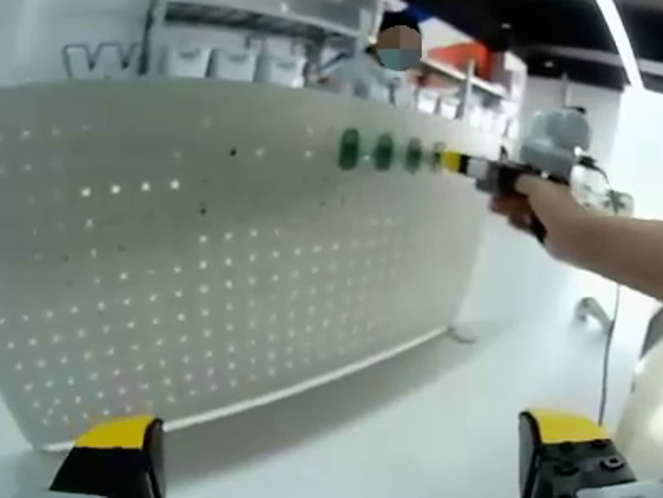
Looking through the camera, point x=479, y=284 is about 0.86m away.
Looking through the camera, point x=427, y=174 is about 0.46m away.
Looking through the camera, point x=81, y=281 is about 0.25m away.
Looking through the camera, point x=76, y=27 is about 1.67m away.
